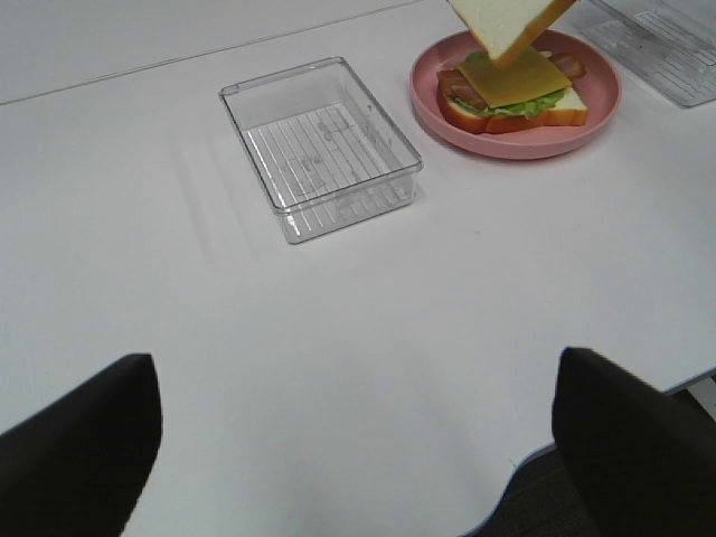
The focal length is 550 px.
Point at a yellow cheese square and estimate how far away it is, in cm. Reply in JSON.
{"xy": [530, 77], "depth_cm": 55.9}
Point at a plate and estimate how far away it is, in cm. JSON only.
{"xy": [600, 88], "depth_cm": 56.9}
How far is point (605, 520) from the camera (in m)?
0.10
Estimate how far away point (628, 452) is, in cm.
9.3
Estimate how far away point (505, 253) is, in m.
0.46
